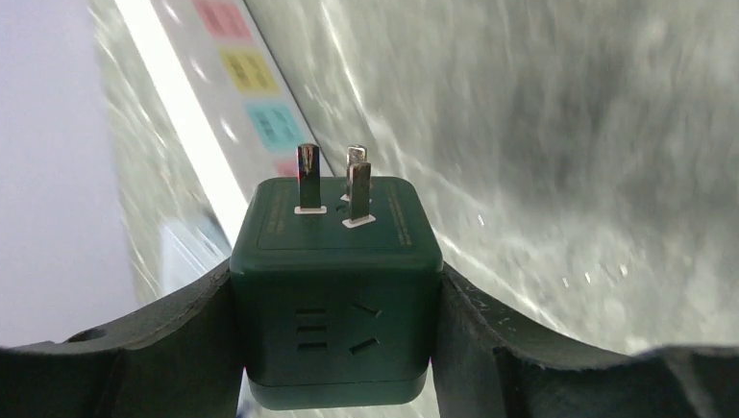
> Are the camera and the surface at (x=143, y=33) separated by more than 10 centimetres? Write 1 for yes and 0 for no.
1
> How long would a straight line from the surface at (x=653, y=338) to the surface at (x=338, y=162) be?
19.6 centimetres.
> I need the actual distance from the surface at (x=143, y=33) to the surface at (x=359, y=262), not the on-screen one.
22.9 centimetres.
